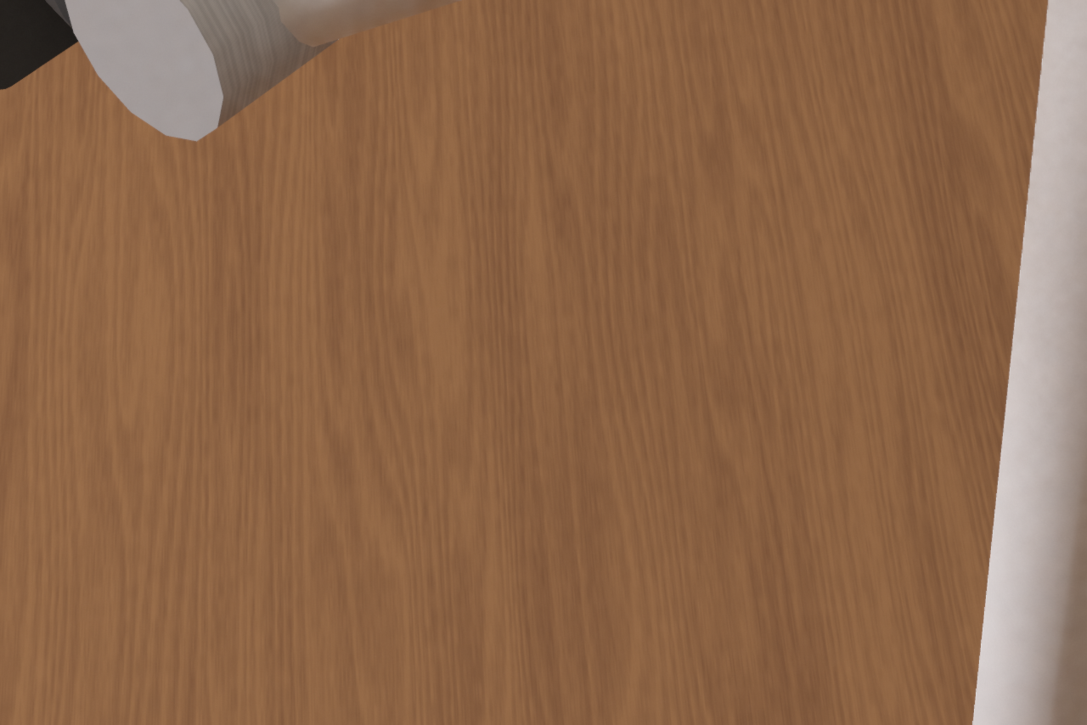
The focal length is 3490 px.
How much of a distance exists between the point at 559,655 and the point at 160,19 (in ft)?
1.596

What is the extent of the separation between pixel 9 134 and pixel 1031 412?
64.5 centimetres

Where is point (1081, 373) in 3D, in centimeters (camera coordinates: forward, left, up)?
(87.7, -13.5, -0.3)

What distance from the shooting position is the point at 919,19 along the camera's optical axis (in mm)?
1490

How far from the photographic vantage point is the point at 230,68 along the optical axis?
2.674 ft

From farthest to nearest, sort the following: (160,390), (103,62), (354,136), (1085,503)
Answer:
(354,136)
(160,390)
(1085,503)
(103,62)

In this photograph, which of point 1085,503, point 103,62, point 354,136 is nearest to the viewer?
point 103,62

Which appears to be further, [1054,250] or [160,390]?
[160,390]

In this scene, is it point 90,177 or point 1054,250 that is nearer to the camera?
point 1054,250

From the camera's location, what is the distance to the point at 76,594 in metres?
1.270

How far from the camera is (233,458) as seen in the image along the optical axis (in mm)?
1316

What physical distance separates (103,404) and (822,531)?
0.913 ft

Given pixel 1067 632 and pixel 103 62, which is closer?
pixel 103 62

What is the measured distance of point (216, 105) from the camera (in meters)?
0.821

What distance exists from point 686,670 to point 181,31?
1.629 feet

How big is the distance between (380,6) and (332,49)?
25.82 inches

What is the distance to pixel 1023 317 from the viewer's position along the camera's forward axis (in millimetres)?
882

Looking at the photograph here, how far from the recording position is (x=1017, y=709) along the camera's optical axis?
97.6 centimetres

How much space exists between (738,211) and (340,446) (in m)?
0.202

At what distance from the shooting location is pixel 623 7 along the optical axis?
1491 millimetres

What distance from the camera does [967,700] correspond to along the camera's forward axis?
124.5cm

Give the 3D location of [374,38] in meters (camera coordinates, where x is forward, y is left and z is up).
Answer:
(1.475, 0.071, 0.137)

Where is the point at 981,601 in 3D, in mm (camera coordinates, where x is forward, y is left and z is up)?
(1276, -160, -87)
